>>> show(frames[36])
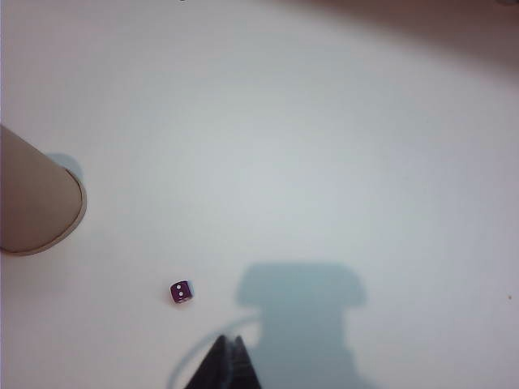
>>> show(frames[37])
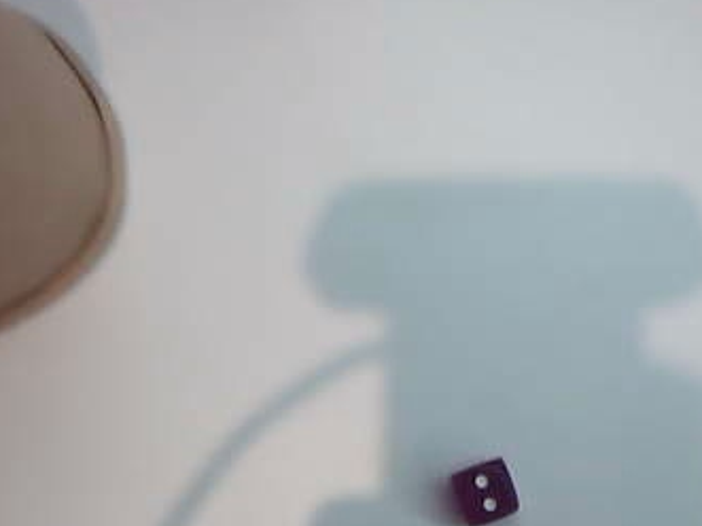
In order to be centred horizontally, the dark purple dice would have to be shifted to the left.
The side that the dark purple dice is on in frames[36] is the left.
